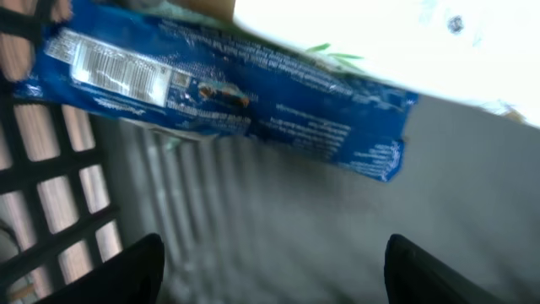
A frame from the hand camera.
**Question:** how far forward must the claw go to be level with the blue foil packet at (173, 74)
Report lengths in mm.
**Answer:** 46 mm.

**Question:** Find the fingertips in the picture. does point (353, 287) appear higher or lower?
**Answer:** Lower.

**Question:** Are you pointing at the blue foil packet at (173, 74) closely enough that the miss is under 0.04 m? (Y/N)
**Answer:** N.

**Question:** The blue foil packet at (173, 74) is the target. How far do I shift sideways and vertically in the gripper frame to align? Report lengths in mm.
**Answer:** Left 40 mm; up 51 mm.

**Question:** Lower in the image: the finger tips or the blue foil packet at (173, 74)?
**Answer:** The finger tips.

